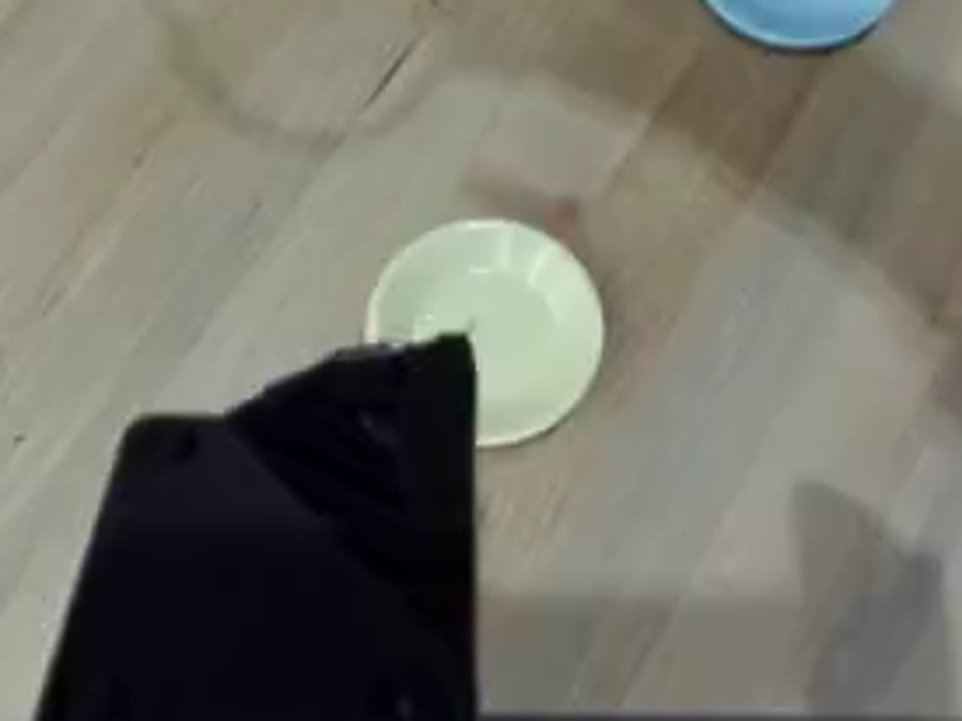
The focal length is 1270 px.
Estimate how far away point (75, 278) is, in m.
0.444
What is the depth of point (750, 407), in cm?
42.6
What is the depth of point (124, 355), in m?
0.435
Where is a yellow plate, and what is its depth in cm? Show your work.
Position in the image: (484, 285)
Endpoints: (413, 244), (579, 399)
Span in pixels = √((579 − 413)² + (399 − 244)²) = 227 px
Real span ≈ 7.8 cm
Depth = focal length × real span / span in pixels = 1270 × 7.8 / 227 = 43.6 cm
